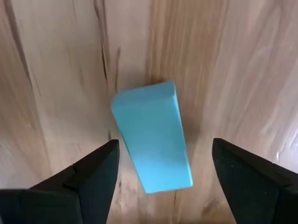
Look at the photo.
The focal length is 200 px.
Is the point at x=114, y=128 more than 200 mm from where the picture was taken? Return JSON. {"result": false}
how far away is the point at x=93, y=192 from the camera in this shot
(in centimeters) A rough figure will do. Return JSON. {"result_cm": 7}
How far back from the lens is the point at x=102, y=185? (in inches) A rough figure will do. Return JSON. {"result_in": 3}
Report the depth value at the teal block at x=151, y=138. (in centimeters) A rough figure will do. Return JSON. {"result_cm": 9}
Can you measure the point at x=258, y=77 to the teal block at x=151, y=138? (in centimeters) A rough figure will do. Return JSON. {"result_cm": 6}
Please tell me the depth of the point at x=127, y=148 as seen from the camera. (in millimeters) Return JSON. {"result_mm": 97}
